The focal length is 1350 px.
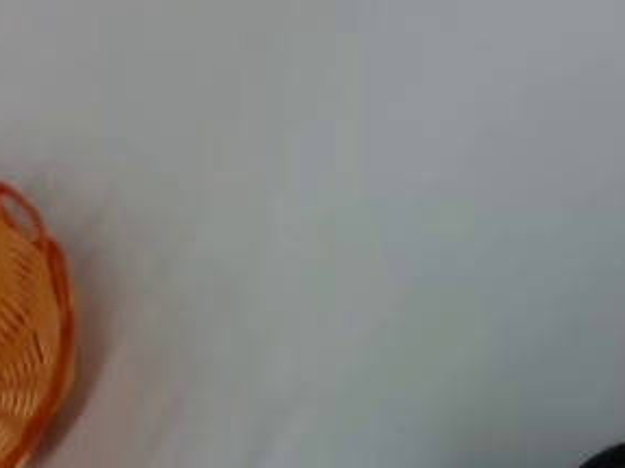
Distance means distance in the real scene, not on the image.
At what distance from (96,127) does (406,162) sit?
11.1cm

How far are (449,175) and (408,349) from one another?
56mm

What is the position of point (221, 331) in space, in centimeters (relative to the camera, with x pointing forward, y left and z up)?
(41.1, 2.8, -3.0)

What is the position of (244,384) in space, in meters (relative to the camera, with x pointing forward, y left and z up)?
(0.402, 0.020, -0.045)

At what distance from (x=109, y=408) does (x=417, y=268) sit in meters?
0.102

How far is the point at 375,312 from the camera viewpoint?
0.401 m

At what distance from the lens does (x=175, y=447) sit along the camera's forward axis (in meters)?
0.400

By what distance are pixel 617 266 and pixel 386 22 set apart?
11.0cm

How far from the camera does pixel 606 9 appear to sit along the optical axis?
0.421 metres

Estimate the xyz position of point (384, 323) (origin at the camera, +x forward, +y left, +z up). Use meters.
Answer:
(0.399, -0.021, -0.026)

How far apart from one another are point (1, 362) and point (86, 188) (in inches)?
3.54

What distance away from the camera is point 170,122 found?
44.9cm

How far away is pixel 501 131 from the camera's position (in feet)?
1.356

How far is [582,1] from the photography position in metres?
0.424

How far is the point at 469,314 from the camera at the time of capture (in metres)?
0.394

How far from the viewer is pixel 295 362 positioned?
40.1 cm

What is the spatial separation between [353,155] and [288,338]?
0.062 metres

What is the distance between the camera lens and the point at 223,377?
1.328 ft
